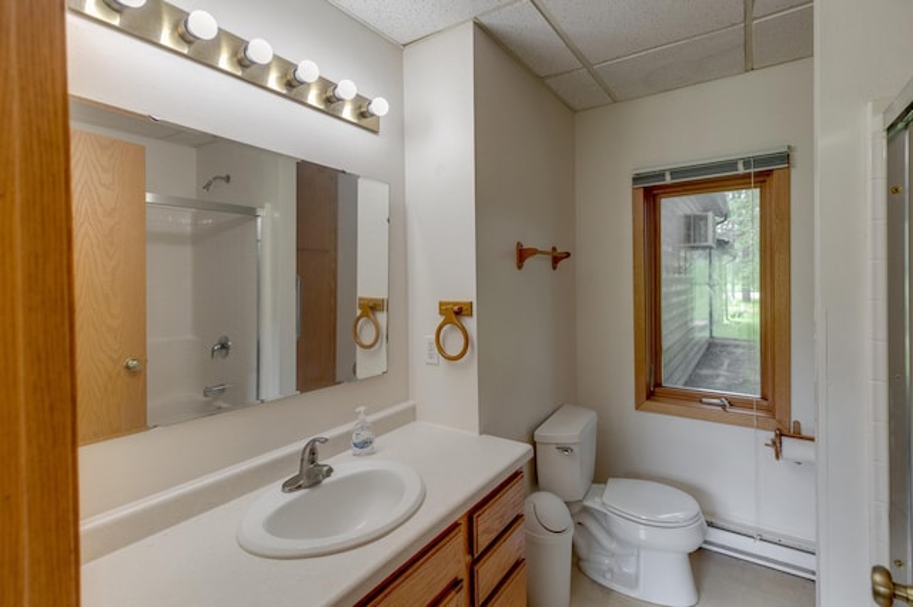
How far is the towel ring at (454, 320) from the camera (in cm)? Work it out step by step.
Edge pixels: (455, 300), (450, 361)
Actual size ~ 24.6 cm
Size in the image = sqrt((455 - 450)**2 + (361 - 300)**2) = 61 px
Focal length ~ 430 px
Distance from the camera = focal length * actual size / size in the image = 430 * 24.6 / 61 = 173.4 cm
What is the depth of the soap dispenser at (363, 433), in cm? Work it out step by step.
Edge pixels: (363, 406), (363, 455)
Actual size ~ 17.8 cm
Size in the image = 455 - 406 = 49 px
Distance from the camera = focal length * actual size / size in the image = 430 * 17.8 / 49 = 156.2 cm
